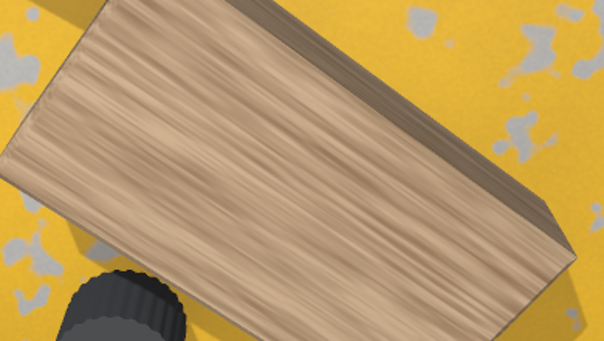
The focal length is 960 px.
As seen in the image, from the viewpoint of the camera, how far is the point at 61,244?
0.156 meters

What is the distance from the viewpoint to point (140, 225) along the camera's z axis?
0.432 feet

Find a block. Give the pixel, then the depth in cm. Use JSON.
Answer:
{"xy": [282, 185], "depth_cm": 13.0}

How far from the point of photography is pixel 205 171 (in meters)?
0.129

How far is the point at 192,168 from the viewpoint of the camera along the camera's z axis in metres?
0.128

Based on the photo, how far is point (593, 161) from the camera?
0.153m

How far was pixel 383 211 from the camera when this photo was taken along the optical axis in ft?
0.433
